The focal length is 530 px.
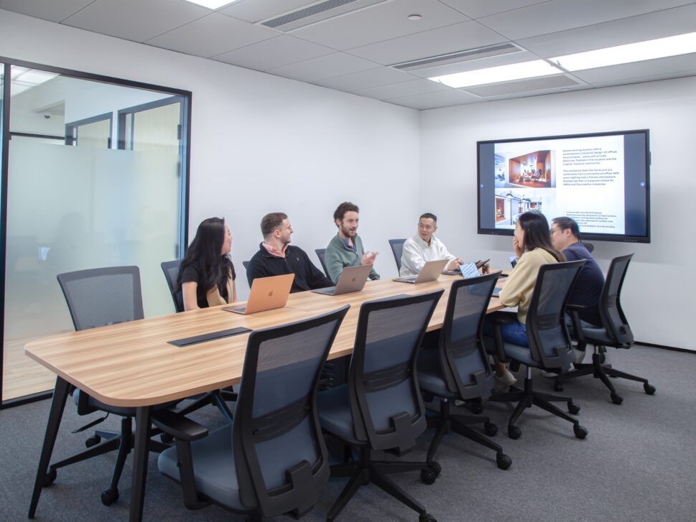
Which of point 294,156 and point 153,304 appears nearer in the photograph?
point 153,304

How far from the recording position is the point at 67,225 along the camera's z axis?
3.82 metres

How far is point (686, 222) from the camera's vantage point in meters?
5.17

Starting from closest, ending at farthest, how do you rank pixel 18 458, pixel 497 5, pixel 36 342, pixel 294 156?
pixel 36 342, pixel 18 458, pixel 497 5, pixel 294 156

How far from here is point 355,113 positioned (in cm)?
609

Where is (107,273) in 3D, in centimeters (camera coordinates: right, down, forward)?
(-129, 7, 282)

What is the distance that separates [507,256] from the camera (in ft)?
20.9

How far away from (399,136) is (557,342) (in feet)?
13.3

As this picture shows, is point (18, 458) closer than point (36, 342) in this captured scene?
No

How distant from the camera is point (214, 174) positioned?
4683mm

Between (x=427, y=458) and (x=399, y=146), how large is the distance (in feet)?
15.5

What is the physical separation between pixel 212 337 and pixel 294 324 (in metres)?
0.89

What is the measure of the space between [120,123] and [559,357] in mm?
3599

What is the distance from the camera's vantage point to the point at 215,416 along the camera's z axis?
347 cm

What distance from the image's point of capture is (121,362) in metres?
2.01

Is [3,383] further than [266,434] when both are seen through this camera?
Yes

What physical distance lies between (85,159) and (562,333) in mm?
3536

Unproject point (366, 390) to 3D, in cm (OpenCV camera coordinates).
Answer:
(8, 54, 219)

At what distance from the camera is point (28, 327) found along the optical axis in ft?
12.1

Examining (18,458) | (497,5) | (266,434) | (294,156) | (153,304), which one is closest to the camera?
(266,434)

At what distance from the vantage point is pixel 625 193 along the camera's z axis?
5.29 meters

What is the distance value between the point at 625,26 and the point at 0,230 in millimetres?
4495

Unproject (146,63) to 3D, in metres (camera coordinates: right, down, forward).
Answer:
(-1.59, -1.57, 4.18)
